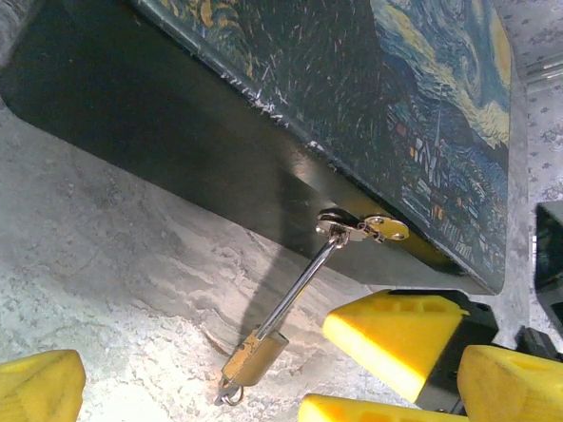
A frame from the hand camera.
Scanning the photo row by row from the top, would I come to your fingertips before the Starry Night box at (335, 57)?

No.

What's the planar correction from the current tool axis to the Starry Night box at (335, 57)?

Right by 1 inch / up by 3 inches.

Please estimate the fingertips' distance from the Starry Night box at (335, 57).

About 3 inches.

